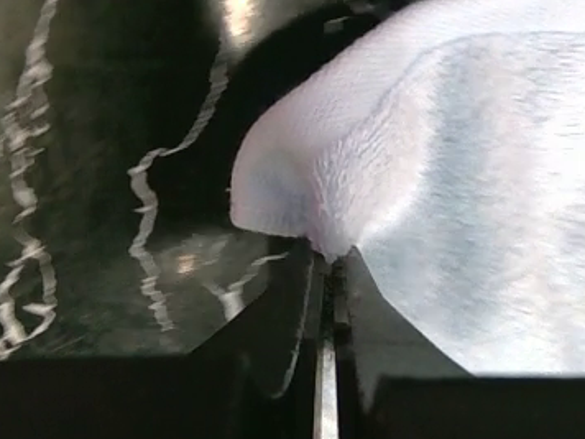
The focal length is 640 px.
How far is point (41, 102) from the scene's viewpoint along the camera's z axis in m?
0.14

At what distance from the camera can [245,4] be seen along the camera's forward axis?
0.444 ft

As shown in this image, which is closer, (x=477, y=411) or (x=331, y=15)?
(x=477, y=411)

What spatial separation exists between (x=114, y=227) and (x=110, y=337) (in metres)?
0.03

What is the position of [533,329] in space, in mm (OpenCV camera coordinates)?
(66, 30, 174)

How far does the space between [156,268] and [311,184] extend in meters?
0.04

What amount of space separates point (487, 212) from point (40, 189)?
105 millimetres

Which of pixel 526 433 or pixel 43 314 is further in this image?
pixel 43 314

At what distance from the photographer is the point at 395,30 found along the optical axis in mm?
136

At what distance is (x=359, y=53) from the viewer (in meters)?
0.14

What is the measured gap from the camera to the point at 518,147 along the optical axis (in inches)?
6.06

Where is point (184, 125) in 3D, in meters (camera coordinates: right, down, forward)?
(-0.024, -0.021, 0.144)

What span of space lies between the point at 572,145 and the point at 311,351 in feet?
0.34

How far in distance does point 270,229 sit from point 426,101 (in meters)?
0.05

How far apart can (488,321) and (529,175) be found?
0.04 metres

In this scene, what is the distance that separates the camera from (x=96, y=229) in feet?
0.49

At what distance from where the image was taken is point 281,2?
13.7cm

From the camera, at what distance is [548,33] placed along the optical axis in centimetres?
14.4

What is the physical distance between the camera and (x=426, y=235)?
6.22 inches

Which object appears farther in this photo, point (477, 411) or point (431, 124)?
point (431, 124)

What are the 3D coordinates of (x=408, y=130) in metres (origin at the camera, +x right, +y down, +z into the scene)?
(0.027, -0.020, 0.145)
